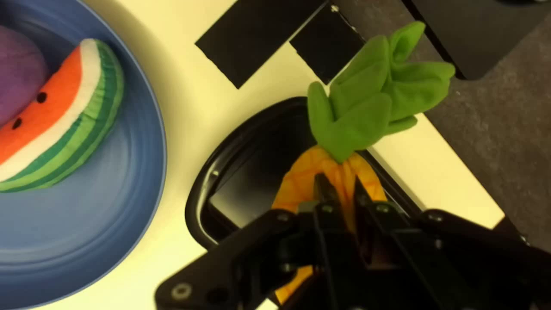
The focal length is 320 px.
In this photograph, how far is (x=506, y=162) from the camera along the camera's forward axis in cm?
126.9

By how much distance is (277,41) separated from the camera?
26.6 centimetres

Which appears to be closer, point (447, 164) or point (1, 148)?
point (1, 148)

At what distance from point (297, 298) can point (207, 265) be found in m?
0.029

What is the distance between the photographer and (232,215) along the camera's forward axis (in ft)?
0.933

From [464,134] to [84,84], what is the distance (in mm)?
1323

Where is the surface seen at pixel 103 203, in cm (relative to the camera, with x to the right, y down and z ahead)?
(-14.5, 4.0, 26.6)

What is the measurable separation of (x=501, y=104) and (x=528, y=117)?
0.137 m

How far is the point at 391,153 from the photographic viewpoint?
0.999ft

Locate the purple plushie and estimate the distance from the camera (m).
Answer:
[17,72], 0.197 m

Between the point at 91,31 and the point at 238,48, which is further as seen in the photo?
the point at 238,48

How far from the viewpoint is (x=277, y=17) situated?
0.263 m

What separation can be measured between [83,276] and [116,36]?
0.611 feet

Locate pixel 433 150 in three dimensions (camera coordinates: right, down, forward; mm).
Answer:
(154, -5, 310)

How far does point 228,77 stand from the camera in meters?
0.266

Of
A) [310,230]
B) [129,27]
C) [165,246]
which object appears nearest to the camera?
[310,230]

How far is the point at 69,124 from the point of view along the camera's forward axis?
200 millimetres

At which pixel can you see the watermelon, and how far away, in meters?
(77, 116), 0.201 meters

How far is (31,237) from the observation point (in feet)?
0.860
